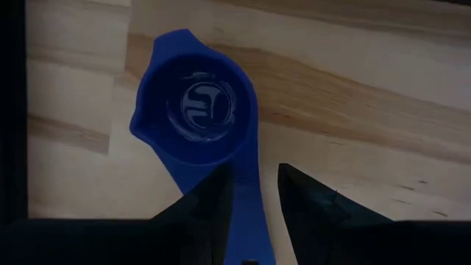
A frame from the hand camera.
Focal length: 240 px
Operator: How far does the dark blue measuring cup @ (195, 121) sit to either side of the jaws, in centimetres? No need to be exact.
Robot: left 3 centimetres
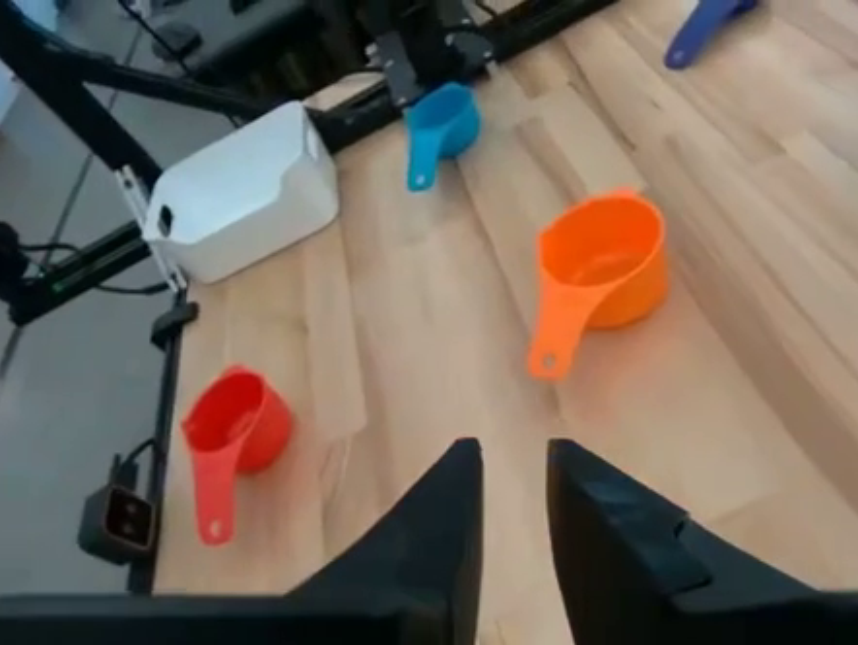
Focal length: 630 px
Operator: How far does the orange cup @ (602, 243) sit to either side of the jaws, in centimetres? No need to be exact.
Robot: right 9 centimetres
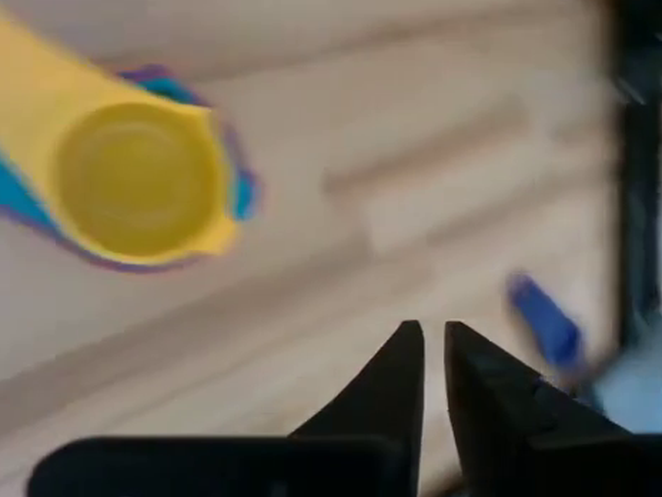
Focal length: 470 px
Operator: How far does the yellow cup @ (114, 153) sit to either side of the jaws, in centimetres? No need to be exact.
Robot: left 12 centimetres
